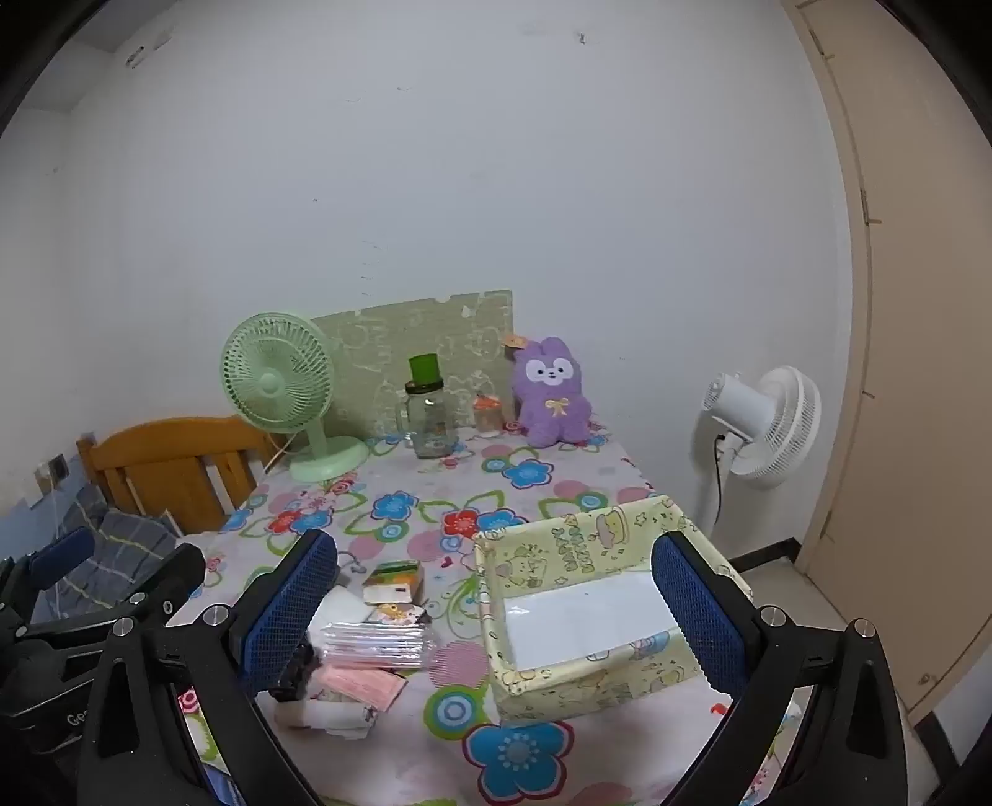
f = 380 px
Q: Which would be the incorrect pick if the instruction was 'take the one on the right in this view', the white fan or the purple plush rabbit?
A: the purple plush rabbit
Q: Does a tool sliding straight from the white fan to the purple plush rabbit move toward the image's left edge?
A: yes
